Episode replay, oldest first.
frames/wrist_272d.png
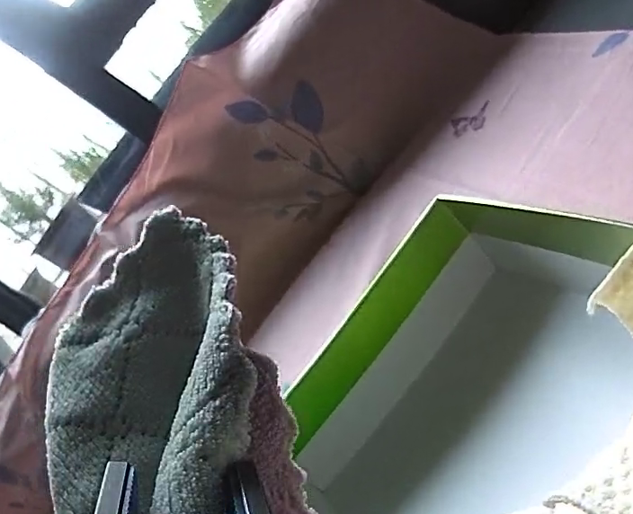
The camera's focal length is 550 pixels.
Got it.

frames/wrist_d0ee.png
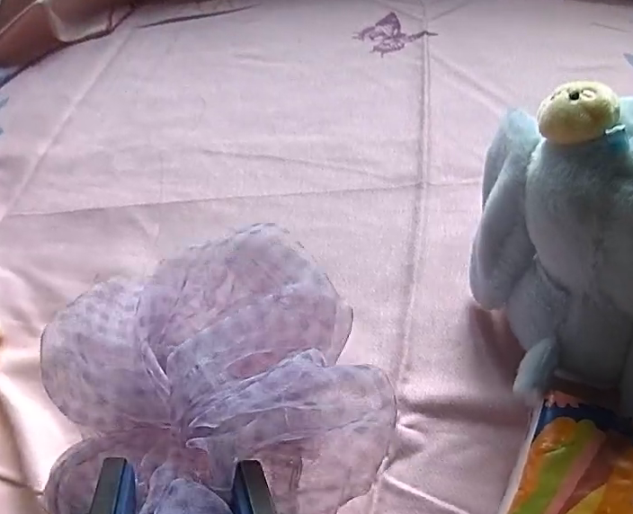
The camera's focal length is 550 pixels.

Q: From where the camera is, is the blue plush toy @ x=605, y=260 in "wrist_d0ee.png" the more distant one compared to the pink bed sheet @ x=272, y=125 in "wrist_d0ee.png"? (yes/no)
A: No
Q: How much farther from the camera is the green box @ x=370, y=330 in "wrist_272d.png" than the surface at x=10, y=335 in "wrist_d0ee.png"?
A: 9.1 cm
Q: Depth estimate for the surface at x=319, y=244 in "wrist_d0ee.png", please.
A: Around 24.6 cm
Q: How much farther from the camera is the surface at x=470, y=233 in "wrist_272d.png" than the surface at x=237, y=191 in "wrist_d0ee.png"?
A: 6.5 cm
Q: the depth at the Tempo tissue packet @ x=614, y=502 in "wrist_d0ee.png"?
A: Around 13.2 cm
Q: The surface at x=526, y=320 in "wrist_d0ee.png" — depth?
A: Around 17.9 cm
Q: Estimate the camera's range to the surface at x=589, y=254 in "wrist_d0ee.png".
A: Around 14.8 cm
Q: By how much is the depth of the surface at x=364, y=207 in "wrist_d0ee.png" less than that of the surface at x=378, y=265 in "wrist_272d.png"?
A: 21.9 cm
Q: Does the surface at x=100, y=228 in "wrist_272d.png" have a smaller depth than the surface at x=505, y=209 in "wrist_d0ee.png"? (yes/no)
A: No
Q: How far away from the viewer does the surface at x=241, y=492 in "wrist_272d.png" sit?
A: Around 9.7 cm
